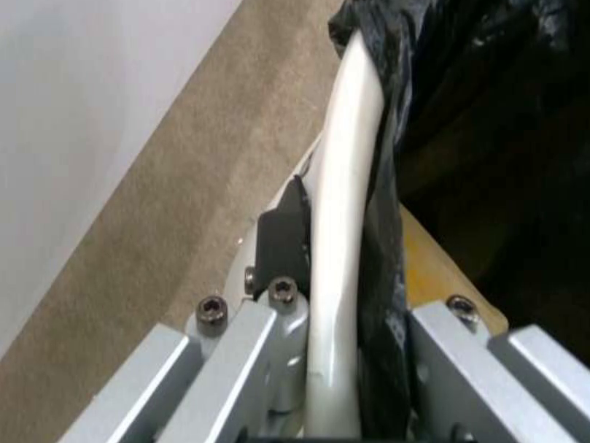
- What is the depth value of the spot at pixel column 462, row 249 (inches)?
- 9in
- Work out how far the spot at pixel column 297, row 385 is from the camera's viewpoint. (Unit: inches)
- 4in
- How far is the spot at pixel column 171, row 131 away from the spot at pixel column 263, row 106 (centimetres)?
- 20cm
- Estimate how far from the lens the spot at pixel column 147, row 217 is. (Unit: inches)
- 21in
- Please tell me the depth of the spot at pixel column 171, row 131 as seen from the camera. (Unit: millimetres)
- 616mm
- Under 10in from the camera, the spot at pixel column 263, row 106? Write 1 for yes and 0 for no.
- 0
